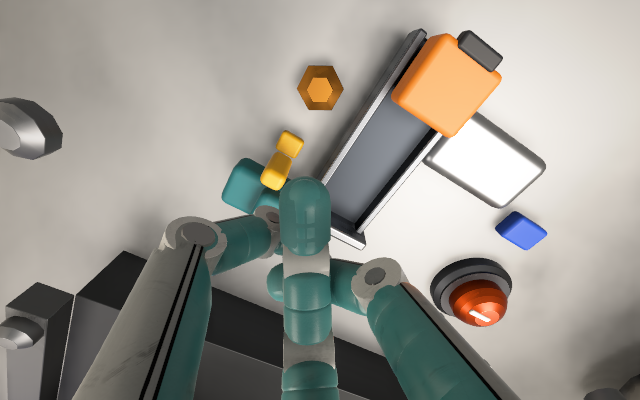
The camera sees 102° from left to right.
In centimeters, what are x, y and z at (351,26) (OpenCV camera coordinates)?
(4.2, -23.4, 35.0)

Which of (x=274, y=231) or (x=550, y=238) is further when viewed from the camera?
(x=550, y=238)

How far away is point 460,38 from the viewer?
0.26 meters

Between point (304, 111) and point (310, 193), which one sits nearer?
point (310, 193)

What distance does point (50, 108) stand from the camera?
0.42 m

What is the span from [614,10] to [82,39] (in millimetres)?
714

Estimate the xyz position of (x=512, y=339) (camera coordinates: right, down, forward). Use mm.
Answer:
(483, 350, 651)

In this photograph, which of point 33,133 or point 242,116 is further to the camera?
point 242,116

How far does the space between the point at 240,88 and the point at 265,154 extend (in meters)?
0.11

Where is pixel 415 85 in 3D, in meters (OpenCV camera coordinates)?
(0.103, -0.123, 0.279)

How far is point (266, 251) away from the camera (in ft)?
0.33

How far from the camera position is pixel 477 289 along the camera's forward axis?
499 millimetres

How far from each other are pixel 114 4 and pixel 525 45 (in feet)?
1.83

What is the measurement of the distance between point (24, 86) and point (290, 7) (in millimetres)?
430

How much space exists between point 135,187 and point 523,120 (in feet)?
2.19

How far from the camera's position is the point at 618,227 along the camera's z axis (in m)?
0.48

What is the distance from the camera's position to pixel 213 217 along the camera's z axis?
1.663ft

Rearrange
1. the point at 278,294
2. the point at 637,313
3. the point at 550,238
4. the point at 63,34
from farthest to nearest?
the point at 637,313, the point at 550,238, the point at 63,34, the point at 278,294

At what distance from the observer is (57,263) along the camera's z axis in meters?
0.58

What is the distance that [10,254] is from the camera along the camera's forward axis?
0.57m

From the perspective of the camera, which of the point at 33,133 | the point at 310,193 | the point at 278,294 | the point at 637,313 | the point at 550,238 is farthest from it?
the point at 637,313

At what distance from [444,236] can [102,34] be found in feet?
2.11

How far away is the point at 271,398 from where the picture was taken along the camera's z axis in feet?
1.96
